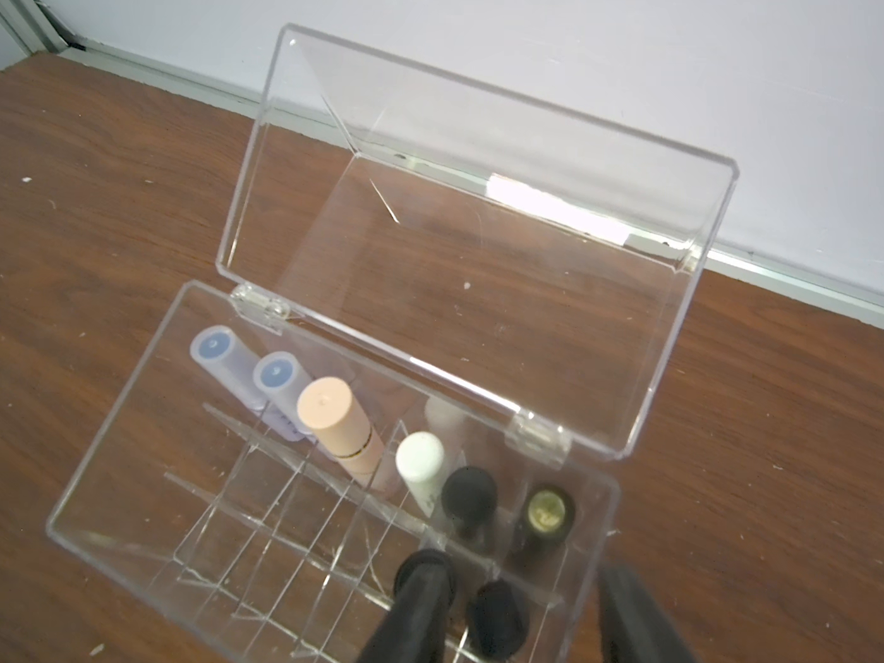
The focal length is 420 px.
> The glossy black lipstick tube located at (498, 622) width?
about 2 centimeters
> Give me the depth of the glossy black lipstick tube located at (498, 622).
about 14 centimeters
